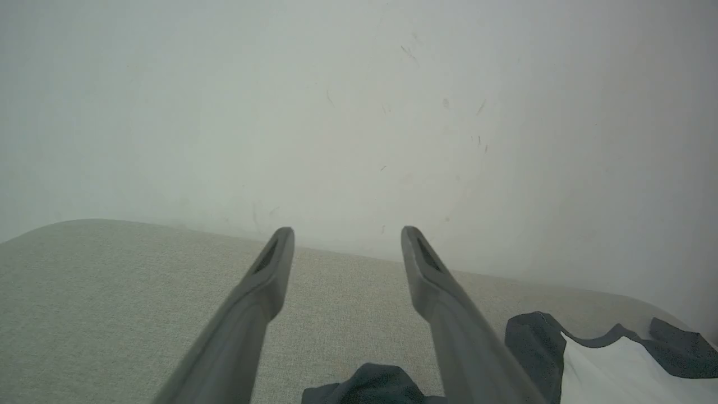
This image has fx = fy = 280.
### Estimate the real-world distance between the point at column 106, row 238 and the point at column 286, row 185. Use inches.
10.8 inches

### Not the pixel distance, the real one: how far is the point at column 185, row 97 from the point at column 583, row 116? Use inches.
27.5 inches

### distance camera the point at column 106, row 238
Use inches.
14.4 inches

